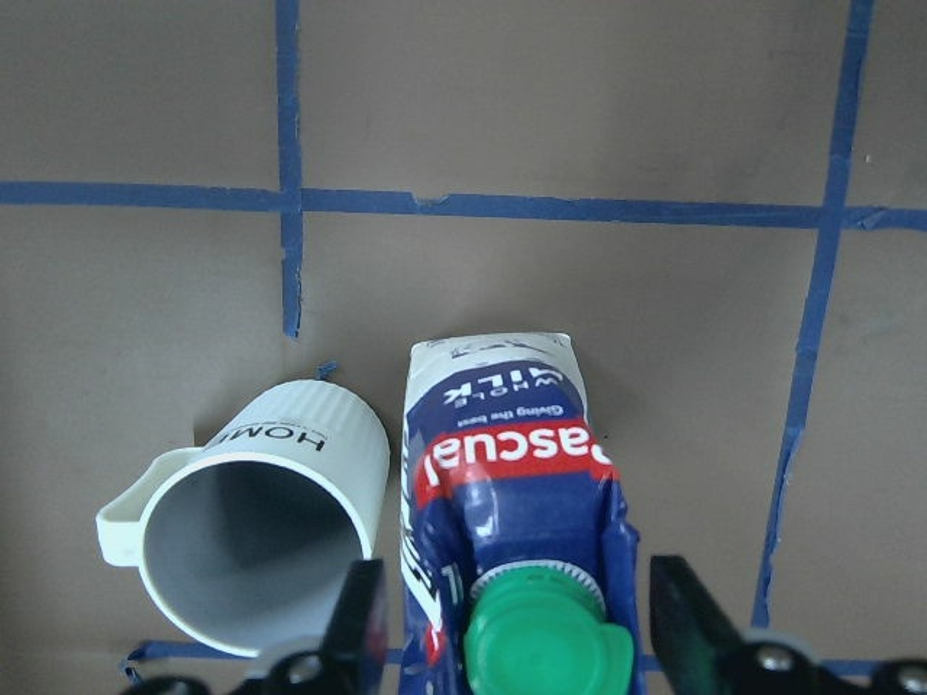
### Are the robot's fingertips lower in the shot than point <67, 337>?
Yes

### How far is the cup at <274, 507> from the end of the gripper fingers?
0.203 m

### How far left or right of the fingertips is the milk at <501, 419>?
0.003 m left

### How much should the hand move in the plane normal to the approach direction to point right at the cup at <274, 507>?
0.107 m left, 0.040 m down

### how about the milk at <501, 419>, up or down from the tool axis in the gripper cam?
Up

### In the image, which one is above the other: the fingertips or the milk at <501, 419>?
The milk at <501, 419>

